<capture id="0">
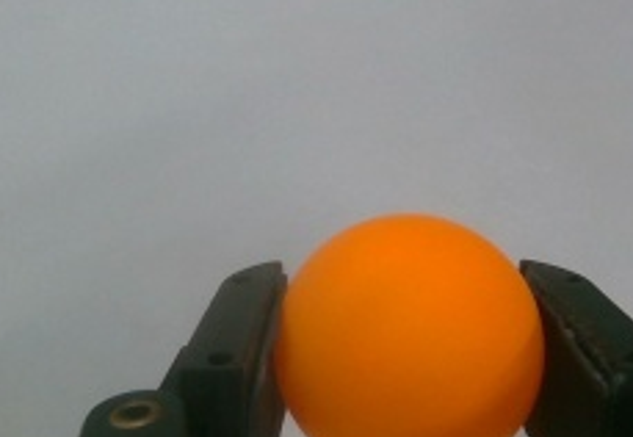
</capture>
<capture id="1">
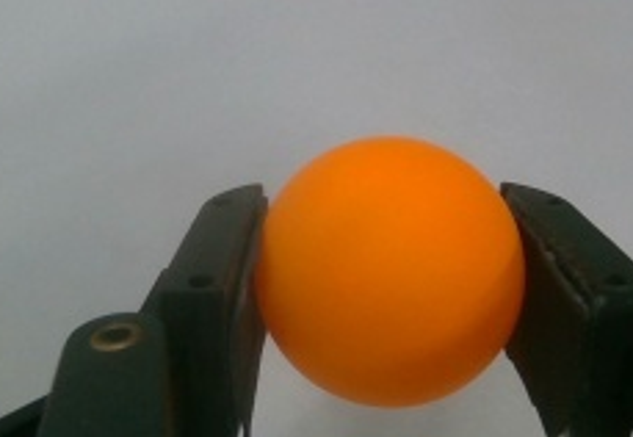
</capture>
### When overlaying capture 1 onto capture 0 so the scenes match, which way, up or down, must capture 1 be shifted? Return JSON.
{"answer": "down"}

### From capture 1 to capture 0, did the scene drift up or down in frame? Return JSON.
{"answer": "down"}

